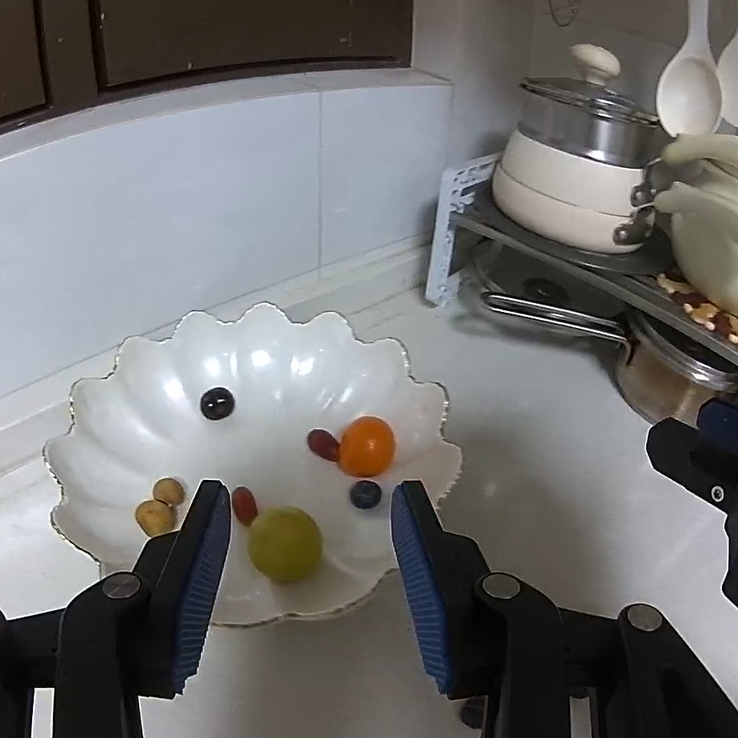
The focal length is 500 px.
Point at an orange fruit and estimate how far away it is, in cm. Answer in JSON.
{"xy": [366, 447], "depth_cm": 35.0}
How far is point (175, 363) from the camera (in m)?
0.42
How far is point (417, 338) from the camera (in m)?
0.52
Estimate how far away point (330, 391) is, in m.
0.42
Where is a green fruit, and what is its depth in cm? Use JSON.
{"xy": [286, 542], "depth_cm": 28.8}
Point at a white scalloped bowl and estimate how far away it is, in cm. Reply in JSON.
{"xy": [296, 378], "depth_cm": 43.3}
